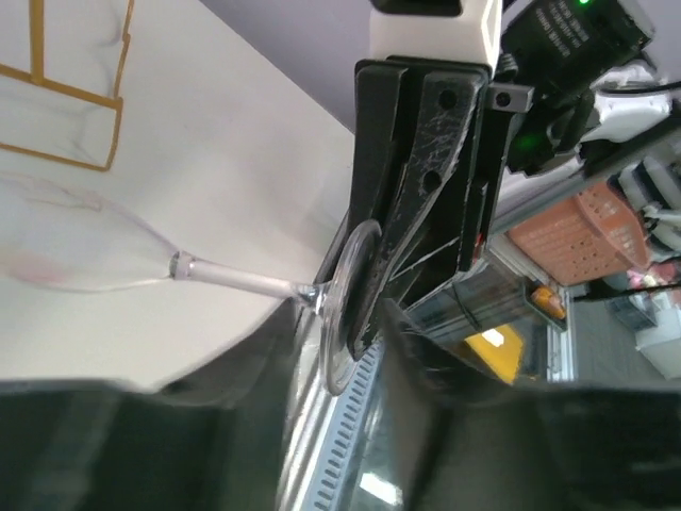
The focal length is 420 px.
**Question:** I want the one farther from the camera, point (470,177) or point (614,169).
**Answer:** I think point (614,169).

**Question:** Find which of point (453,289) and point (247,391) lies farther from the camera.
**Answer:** That's point (453,289).

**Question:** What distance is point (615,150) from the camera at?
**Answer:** Somewhere near 18.0 inches.

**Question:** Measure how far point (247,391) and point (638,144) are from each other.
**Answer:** 20.1 inches

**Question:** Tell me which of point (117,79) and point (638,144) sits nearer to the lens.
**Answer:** Point (638,144) sits closer.

